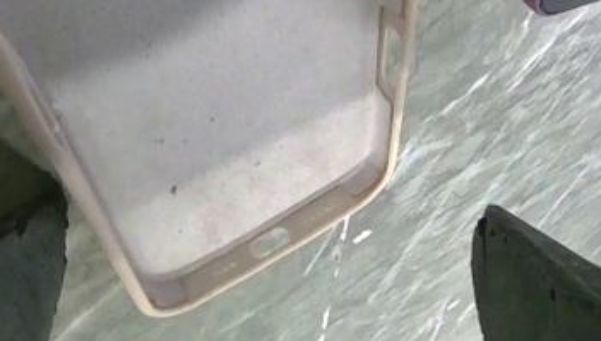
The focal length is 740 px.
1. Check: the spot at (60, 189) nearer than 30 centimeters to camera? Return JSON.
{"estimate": true}
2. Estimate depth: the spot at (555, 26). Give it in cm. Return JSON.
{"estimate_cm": 21.8}
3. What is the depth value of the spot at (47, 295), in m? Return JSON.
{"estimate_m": 0.138}
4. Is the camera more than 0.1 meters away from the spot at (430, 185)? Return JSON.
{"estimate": true}
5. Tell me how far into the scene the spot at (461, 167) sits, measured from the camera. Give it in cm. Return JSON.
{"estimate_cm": 25.3}
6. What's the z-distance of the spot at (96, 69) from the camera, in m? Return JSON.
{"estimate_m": 0.130}
